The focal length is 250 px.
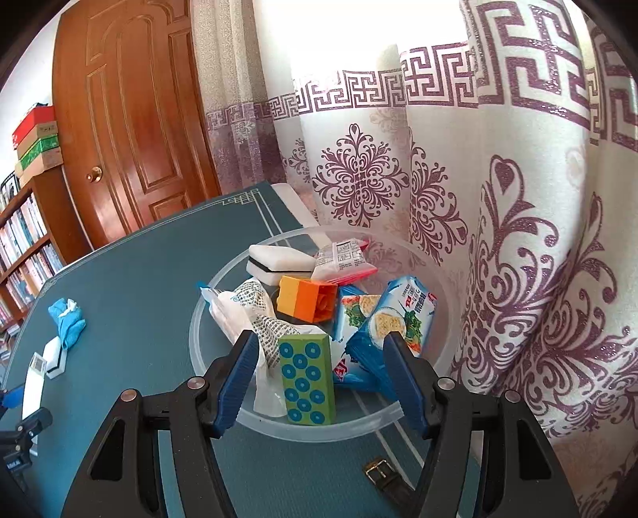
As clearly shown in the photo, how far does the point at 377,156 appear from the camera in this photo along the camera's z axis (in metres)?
0.287

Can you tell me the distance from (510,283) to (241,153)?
59.2 centimetres

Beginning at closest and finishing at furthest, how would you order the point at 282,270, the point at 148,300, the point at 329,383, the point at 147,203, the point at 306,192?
the point at 329,383, the point at 282,270, the point at 148,300, the point at 306,192, the point at 147,203

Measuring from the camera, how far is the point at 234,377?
0.082 m

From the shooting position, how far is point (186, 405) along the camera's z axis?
6.0 centimetres

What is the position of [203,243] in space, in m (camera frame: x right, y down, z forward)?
(-0.191, -0.043, 0.368)

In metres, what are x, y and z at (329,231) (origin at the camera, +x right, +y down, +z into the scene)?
(0.011, -0.045, 0.282)

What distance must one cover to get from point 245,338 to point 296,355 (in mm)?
43

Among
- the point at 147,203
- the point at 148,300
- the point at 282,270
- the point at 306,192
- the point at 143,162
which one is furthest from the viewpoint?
the point at 147,203

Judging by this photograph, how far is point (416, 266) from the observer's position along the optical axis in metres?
0.228

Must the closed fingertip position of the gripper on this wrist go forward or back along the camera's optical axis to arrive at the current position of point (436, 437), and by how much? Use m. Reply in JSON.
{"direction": "back", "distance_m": 0.076}

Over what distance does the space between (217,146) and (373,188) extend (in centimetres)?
43.4

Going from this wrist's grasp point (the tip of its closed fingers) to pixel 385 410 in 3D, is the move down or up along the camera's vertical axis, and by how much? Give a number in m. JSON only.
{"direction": "down", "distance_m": 0.041}

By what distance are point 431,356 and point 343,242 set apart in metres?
0.147

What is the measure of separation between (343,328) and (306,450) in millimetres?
94

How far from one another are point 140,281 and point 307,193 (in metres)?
0.364

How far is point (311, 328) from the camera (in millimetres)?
160

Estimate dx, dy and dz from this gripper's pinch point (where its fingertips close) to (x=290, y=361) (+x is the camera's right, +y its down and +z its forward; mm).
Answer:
(-19, 19, 11)

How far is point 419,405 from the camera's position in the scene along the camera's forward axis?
66 millimetres

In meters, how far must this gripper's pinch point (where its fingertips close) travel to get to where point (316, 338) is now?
0.009

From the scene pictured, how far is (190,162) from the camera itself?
2.799ft

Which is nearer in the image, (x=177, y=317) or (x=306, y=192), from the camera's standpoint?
(x=177, y=317)

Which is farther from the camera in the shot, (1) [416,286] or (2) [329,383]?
(1) [416,286]

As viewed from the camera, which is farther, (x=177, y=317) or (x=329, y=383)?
(x=177, y=317)

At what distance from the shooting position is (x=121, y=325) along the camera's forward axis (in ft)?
0.786

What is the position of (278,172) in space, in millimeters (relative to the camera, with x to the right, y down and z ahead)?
(-103, -241, 568)

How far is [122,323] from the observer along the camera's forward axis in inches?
9.54
